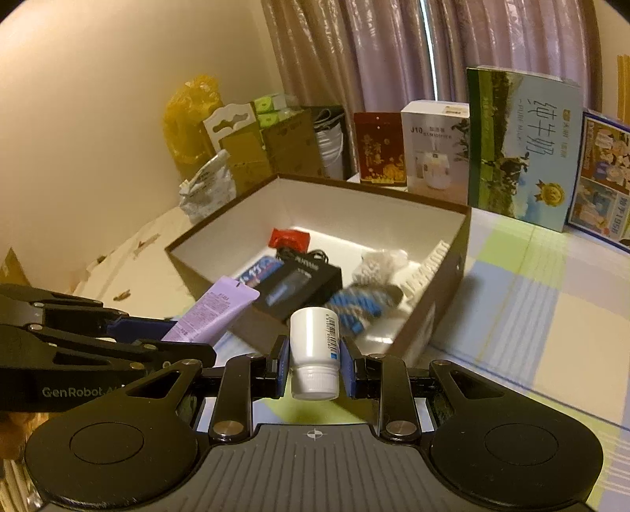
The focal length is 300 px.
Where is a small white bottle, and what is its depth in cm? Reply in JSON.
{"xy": [315, 347], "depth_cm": 12.9}
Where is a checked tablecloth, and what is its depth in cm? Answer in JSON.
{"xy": [543, 299], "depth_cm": 31.7}
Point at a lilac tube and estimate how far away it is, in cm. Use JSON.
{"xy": [214, 309], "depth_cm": 18.1}
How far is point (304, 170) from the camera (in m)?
1.349
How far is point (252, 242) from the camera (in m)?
0.511
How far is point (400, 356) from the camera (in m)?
0.229
